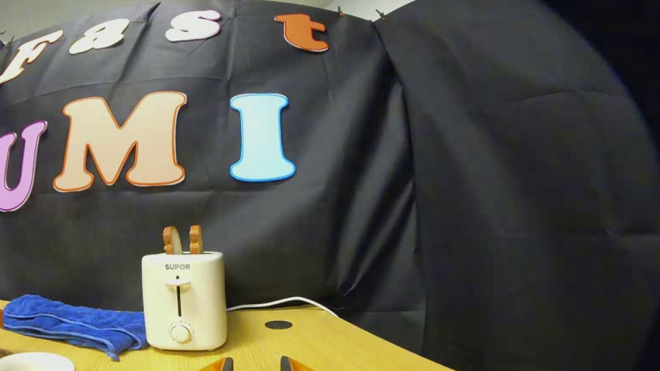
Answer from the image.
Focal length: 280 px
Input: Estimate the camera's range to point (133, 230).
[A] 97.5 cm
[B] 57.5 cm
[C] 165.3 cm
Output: [B]
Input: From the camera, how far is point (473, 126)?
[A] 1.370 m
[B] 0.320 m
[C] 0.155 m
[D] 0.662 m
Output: [D]
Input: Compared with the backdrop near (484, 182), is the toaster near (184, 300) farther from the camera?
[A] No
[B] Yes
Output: [A]
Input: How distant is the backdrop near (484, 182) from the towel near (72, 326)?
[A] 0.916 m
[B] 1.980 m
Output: [A]
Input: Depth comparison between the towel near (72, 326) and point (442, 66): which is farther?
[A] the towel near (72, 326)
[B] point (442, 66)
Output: [B]
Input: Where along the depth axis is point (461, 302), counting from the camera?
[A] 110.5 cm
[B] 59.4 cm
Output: [B]
